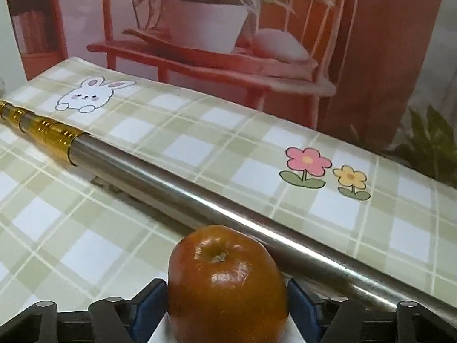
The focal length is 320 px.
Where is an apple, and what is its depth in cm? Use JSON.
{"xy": [228, 296], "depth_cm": 11.5}
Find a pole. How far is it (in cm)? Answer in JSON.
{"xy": [200, 206], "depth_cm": 19.5}
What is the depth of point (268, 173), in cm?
25.1
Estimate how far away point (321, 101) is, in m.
0.451
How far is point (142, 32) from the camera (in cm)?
46.8
